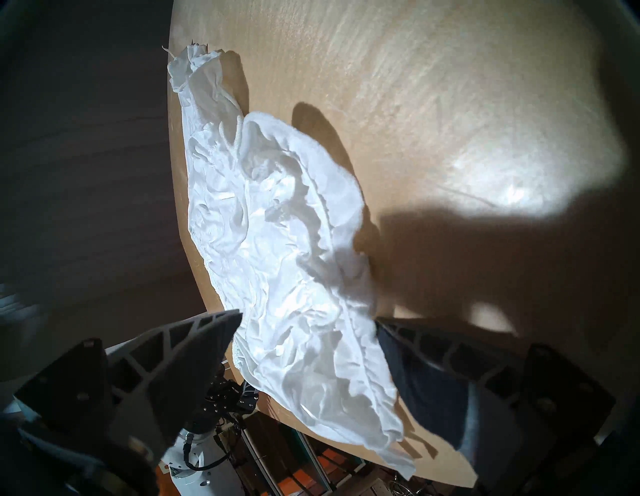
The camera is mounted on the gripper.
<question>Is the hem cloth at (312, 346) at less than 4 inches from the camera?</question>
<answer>no</answer>
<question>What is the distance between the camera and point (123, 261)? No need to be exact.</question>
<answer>Roughly 61 inches.</answer>
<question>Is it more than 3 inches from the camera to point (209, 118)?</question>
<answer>yes</answer>
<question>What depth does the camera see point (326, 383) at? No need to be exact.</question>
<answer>6 inches or so.</answer>
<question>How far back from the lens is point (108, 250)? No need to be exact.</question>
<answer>Roughly 54 inches.</answer>
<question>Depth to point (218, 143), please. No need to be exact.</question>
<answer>6 inches from the camera.</answer>
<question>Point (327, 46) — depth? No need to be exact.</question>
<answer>Roughly 4 inches from the viewpoint.</answer>
